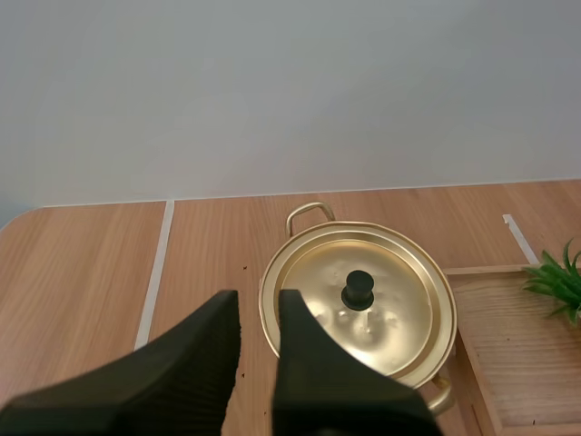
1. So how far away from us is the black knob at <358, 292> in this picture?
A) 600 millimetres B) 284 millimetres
B
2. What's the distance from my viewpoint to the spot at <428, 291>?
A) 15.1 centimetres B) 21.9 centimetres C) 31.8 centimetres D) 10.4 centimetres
C
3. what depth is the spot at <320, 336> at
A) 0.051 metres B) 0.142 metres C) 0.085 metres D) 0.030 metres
C
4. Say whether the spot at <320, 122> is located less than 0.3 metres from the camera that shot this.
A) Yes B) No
B
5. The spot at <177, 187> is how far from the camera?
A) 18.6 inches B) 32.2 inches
A
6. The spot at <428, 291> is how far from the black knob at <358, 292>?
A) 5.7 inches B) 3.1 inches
B
